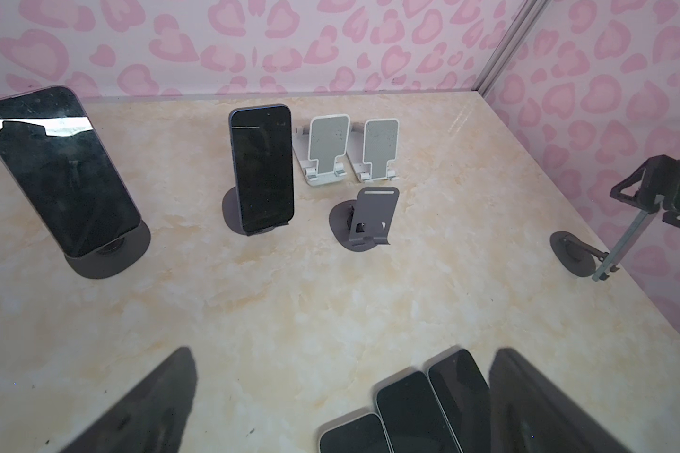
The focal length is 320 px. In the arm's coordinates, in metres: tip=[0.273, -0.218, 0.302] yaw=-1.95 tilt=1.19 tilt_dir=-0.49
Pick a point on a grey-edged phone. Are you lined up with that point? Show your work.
Grey-edged phone: pixel (261, 124)
Where the gripper would land, going straight down: (260, 447)
Offset right in the picture ~ -0.051 m
Offset up in the picture ~ 0.258 m
Picture right, in the arm's axes = (cos(yaw), sin(yaw)) = (cos(-1.95), sin(-1.95)) = (-0.370, -0.929)
Picture up, in the arm's axes = (-sin(yaw), cos(yaw)) = (0.929, -0.370)
Move = offset right * picture right + offset up * picture up = -0.051 * (-0.370, -0.929) + 0.258 * (0.929, -0.370) = (0.259, -0.048) m
New position = tip + move = (0.273, -0.218) + (0.259, -0.048) = (0.532, -0.266) m
Distance to move = sqrt(0.259**2 + (-0.048)**2) = 0.263 m
Lined up (within 0.02 m)? 0.263 >= 0.02, so no
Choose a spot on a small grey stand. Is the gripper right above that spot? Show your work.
Small grey stand: pixel (359, 219)
Where the gripper would land, going straight down: (260, 447)
Offset right in the picture ~ 0.089 m
Offset up in the picture ~ 0.222 m
Picture right, in the arm's axes = (cos(yaw), sin(yaw)) = (cos(-1.95), sin(-1.95)) = (-0.370, -0.929)
Picture up, in the arm's axes = (-sin(yaw), cos(yaw)) = (0.929, -0.370)
Move = offset right * picture right + offset up * picture up = 0.089 * (-0.370, -0.929) + 0.222 * (0.929, -0.370) = (0.173, -0.165) m
New position = tip + move = (0.273, -0.218) + (0.173, -0.165) = (0.446, -0.383) m
Distance to move = sqrt(0.173**2 + (-0.165)**2) = 0.239 m
Lined up (within 0.02 m)? 0.239 >= 0.02, so no
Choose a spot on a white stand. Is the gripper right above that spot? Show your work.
White stand: pixel (321, 139)
Where the gripper would land, going straight down: (260, 447)
Offset right in the picture ~ 0.031 m
Offset up in the picture ~ 0.339 m
Picture right, in the arm's axes = (cos(yaw), sin(yaw)) = (cos(-1.95), sin(-1.95)) = (-0.370, -0.929)
Picture up, in the arm's axes = (-sin(yaw), cos(yaw)) = (0.929, -0.370)
Move = offset right * picture right + offset up * picture up = 0.031 * (-0.370, -0.929) + 0.339 * (0.929, -0.370) = (0.303, -0.154) m
New position = tip + move = (0.273, -0.218) + (0.303, -0.154) = (0.576, -0.372) m
Distance to move = sqrt(0.303**2 + (-0.154)**2) = 0.340 m
Lined up (within 0.02 m)? 0.340 >= 0.02, so no
